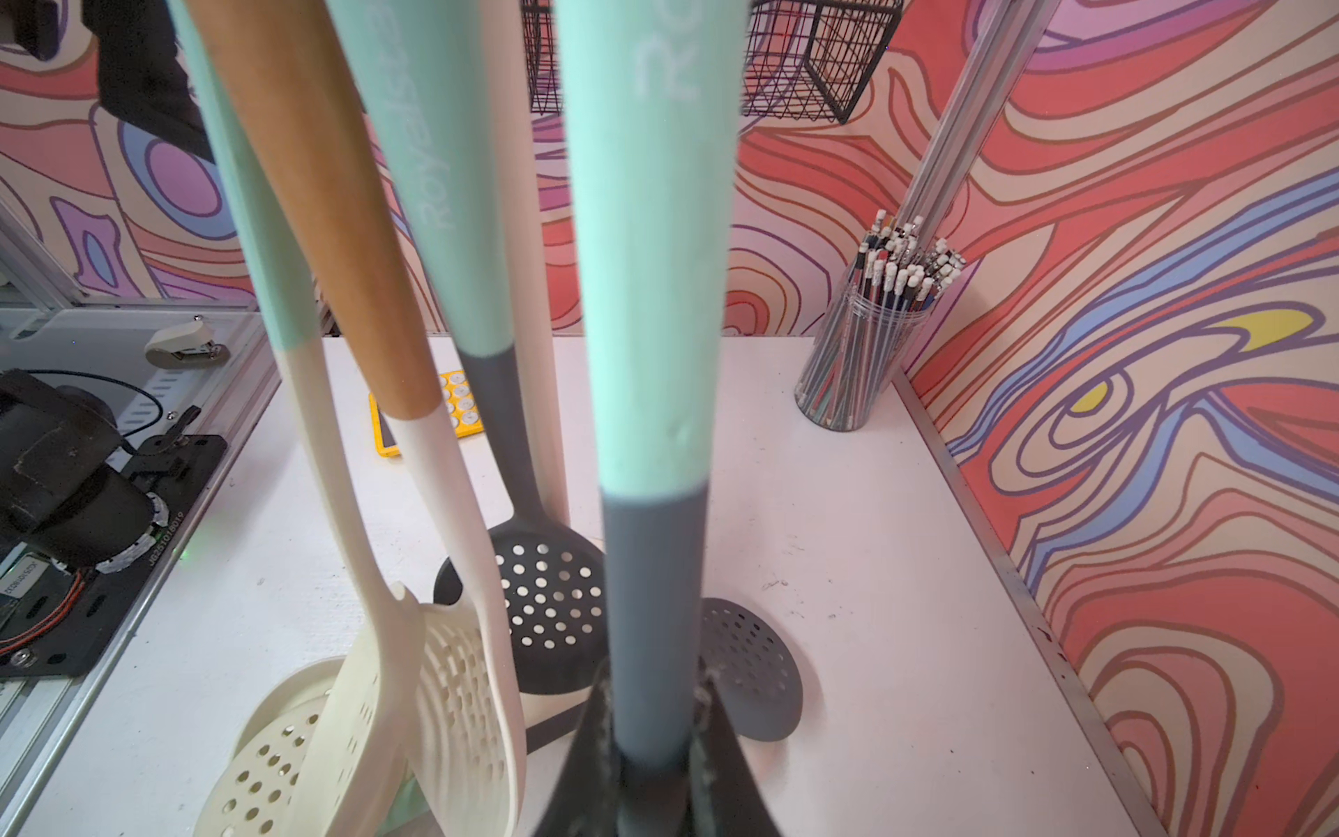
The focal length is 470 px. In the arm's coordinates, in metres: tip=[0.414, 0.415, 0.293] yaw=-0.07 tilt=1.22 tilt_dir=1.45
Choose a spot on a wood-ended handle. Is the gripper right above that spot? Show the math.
Wood-ended handle: at (272, 44)
Where the gripper would land: (650, 684)
Error right in the picture ≈ -0.072 m
Error up in the picture ≈ 0.064 m
Picture right, in the arm's axes = (cos(yaw), sin(yaw)) = (cos(-0.07), sin(-0.07)) = (0.998, -0.070)
Picture up, in the arm's axes = (-sin(yaw), cos(yaw)) = (0.070, 0.998)
Move = error right * picture right + error up * picture up = -0.072 * (0.998, -0.070) + 0.064 * (0.070, 0.998) = (-0.067, 0.069) m
New position = tip + move = (0.414, 0.415) + (-0.067, 0.069) = (0.347, 0.484) m
Distance to move = sqrt((-0.067)^2 + 0.069^2) = 0.096 m
Lined up (within 0.02 m)? 0.096 >= 0.02, so no
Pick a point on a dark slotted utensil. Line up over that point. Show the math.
Dark slotted utensil: at (746, 655)
Where the gripper would land: (650, 684)
Error right in the picture ≈ 0.097 m
Error up in the picture ≈ 0.083 m
Picture right, in the arm's axes = (cos(yaw), sin(yaw)) = (cos(-0.07), sin(-0.07)) = (0.998, -0.070)
Picture up, in the arm's axes = (-sin(yaw), cos(yaw)) = (0.070, 0.998)
Move = error right * picture right + error up * picture up = 0.097 * (0.998, -0.070) + 0.083 * (0.070, 0.998) = (0.103, 0.076) m
New position = tip + move = (0.414, 0.415) + (0.103, 0.076) = (0.517, 0.491) m
Distance to move = sqrt(0.103^2 + 0.076^2) = 0.128 m
Lined up before moving (within 0.02 m)? 0.128 >= 0.02, so no
